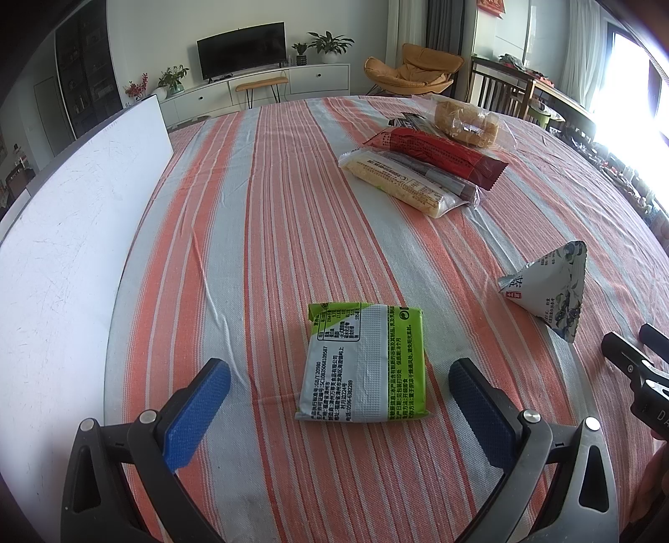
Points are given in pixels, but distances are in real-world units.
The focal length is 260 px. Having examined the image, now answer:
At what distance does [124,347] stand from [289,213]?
0.145m

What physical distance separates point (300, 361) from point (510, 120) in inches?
27.31

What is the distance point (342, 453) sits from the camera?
0.292ft

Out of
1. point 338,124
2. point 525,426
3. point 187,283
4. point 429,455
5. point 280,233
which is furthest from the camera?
point 338,124

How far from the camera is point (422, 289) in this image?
136 mm

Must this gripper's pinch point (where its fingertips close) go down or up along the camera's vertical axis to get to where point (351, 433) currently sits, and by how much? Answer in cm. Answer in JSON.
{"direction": "down", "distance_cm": 2.6}

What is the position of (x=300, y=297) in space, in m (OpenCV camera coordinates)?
(-0.020, 0.006, 0.134)

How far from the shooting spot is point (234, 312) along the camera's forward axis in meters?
0.129

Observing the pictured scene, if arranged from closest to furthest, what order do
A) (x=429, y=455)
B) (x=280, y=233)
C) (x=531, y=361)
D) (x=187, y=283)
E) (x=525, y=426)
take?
1. (x=525, y=426)
2. (x=429, y=455)
3. (x=531, y=361)
4. (x=187, y=283)
5. (x=280, y=233)

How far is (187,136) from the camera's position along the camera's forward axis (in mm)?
318

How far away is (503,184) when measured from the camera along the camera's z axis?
212mm

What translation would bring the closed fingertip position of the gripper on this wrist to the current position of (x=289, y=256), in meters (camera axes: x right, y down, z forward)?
(-0.029, -0.052, 0.021)

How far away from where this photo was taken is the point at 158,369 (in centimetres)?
10.8

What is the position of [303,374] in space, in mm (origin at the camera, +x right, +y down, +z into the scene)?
(-15, 40, 110)

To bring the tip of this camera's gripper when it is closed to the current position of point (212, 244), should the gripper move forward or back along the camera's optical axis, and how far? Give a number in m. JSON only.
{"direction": "forward", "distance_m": 0.029}

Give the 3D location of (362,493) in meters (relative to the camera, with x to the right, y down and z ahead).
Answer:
(0.010, 0.083, 0.078)

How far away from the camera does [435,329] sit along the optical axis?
122mm

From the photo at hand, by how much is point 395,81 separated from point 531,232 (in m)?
1.810

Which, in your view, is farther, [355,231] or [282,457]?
[355,231]

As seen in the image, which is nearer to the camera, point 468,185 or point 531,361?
point 531,361

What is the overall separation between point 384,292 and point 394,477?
3.64 inches

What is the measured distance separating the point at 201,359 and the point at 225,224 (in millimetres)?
102

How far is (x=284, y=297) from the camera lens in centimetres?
13.4

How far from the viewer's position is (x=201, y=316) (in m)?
0.127

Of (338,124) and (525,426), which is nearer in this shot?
(525,426)

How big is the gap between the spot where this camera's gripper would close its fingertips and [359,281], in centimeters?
4.0

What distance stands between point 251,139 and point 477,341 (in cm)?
31.9
